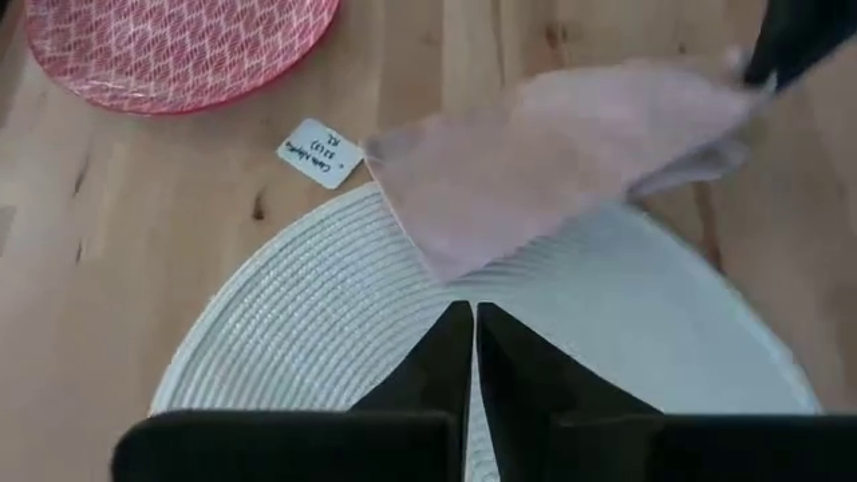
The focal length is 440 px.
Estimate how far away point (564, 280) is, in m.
0.25
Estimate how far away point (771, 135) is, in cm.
29.3
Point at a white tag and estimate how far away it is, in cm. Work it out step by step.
Position in the image: (316, 149)
Endpoints: (305, 175), (335, 132)
Size in the image = sqrt((335 - 305)^2 + (175 - 132)^2) = 52 px
True size: about 3.5 cm
Depth = focal length * true size / size in the image = 440 * 3.5 / 52 = 29.6 cm
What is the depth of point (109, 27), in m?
0.30
